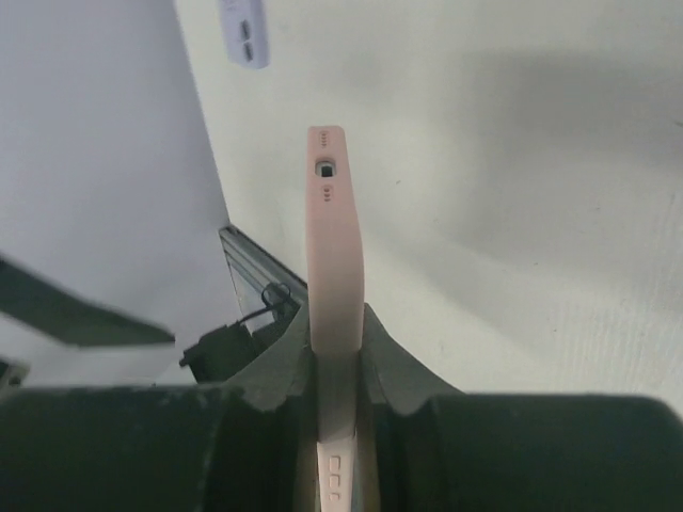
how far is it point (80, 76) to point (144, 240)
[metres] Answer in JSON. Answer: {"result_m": 0.261}
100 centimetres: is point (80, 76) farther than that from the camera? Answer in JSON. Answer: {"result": false}
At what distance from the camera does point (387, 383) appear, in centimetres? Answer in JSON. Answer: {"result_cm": 7.9}
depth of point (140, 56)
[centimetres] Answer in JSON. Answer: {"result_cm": 60.6}
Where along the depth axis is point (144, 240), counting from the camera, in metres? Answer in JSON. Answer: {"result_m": 0.709}
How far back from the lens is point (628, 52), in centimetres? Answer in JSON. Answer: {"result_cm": 15.5}
